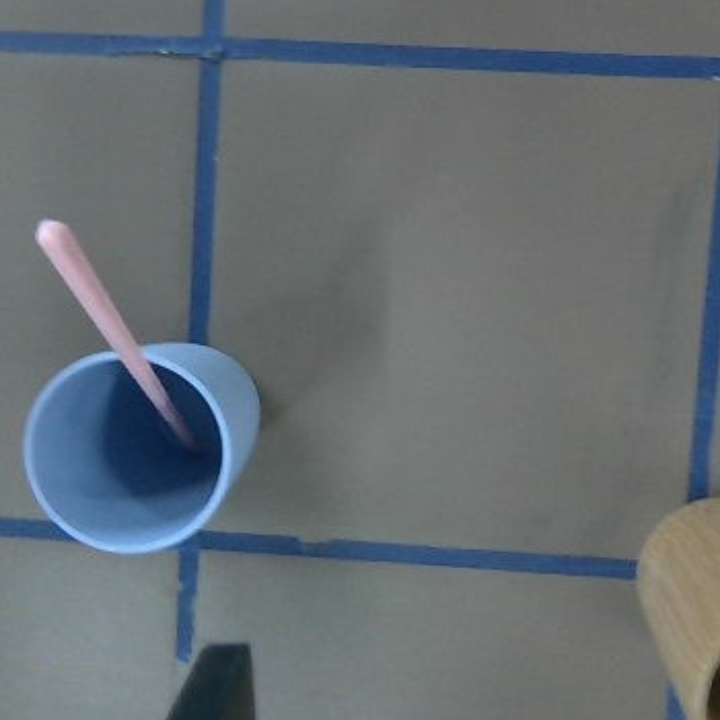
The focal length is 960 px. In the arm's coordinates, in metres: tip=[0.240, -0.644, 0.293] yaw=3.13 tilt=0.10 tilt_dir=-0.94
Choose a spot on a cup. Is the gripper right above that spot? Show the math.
Cup: pixel (112, 476)
Where the gripper would land: (494, 427)
Error right in the picture ~ -0.165 m
Error up in the picture ~ -0.011 m
Picture right, in the arm's axes = (cos(yaw), sin(yaw)) = (cos(3.13), sin(3.13)) = (-1.000, 0.012)
Picture up, in the arm's axes = (-sin(yaw), cos(yaw)) = (-0.012, -1.000)
Move = error right * picture right + error up * picture up = -0.165 * (-1.000, 0.012) + (-0.011) * (-0.012, -1.000) = (0.165, 0.009) m
Goal = tip + move = (0.240, -0.644) + (0.165, 0.009) = (0.405, -0.635) m
Length of the move = sqrt(0.165**2 + 0.009**2) = 0.165 m
Lined up (within 0.02 m)? 0.165 >= 0.02, so no
